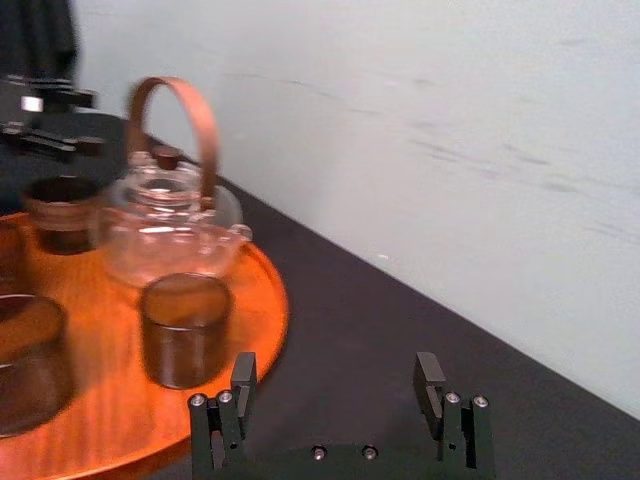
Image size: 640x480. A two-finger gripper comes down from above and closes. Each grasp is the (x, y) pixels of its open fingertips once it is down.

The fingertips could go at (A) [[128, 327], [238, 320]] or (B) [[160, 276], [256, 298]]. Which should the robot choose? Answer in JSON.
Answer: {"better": "A", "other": "misses"}

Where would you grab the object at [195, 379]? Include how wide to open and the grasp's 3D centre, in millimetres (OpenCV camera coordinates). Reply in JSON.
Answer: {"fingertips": [[124, 328], [243, 324]], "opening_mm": 86, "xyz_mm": [-103, 61, 298]}

